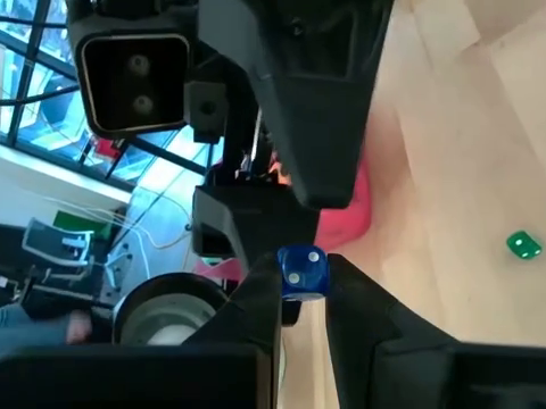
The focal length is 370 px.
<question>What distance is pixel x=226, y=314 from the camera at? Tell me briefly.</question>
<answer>I'd say 6.9 centimeters.</answer>
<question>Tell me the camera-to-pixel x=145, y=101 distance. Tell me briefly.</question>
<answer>Roughly 16.4 centimeters from the viewpoint.</answer>
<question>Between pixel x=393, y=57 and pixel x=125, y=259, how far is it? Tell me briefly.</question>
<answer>They're about 399.6 centimeters apart.</answer>
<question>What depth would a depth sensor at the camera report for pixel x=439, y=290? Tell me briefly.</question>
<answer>Maybe 29.7 centimeters.</answer>
